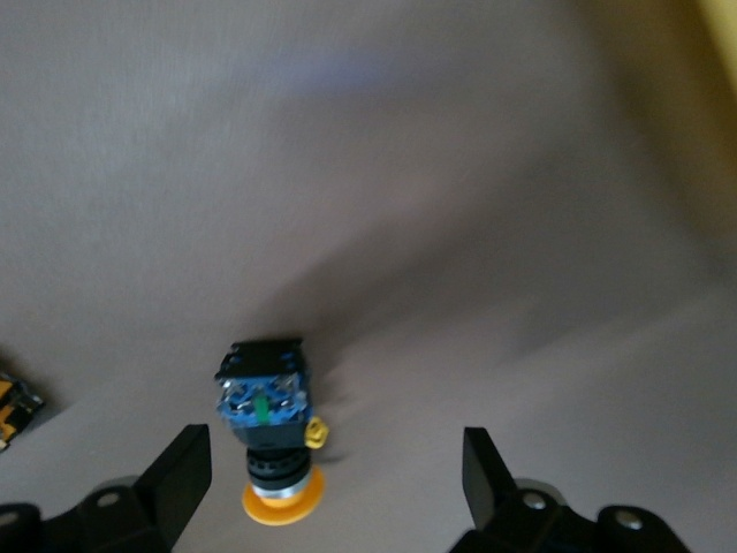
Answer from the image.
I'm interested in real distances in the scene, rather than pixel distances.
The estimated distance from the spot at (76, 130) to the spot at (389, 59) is 120mm.
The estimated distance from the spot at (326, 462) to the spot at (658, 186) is 198mm.
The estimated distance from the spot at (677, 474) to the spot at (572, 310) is 122mm.
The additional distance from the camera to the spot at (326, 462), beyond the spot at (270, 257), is 43mm.
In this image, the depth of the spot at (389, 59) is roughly 159mm.
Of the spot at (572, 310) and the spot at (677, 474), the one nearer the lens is the spot at (572, 310).
